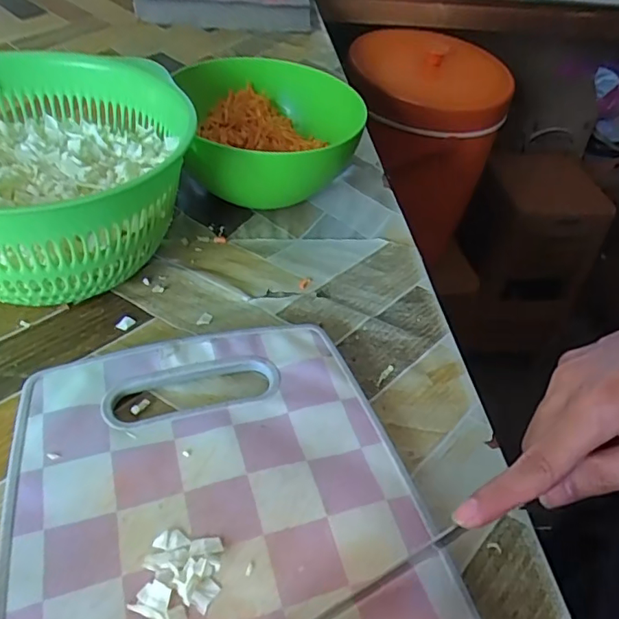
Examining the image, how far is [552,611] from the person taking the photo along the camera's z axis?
29.0 cm

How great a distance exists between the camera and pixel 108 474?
0.30 m

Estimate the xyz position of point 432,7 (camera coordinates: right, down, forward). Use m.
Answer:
(0.282, -0.691, 1.230)

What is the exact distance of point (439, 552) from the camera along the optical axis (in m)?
0.29

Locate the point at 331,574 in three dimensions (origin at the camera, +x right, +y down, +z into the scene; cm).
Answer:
(1.1, 13.8, 27.9)

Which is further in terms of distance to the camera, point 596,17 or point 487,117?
point 596,17

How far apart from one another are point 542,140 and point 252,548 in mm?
2210

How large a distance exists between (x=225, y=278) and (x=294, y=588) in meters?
0.25

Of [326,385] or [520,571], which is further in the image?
[326,385]

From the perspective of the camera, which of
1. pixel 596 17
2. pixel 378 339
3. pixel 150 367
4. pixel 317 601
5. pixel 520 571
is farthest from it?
pixel 596 17

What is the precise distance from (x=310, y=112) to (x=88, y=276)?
0.968ft

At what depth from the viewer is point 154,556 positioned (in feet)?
0.89

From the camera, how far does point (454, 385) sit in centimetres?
39.2

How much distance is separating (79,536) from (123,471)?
4.0 cm

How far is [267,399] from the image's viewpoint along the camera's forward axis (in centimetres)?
35.0

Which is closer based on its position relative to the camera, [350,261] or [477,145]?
[350,261]

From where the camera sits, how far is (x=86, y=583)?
261 millimetres

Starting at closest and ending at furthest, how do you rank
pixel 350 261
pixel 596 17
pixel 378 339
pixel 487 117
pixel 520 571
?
pixel 520 571 → pixel 378 339 → pixel 350 261 → pixel 487 117 → pixel 596 17

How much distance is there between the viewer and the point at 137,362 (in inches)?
14.05

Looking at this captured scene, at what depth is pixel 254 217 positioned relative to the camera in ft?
1.66

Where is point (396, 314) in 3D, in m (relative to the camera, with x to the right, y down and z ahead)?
(0.072, 0.004, 0.440)

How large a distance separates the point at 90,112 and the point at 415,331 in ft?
1.07

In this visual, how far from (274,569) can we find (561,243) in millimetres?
1454
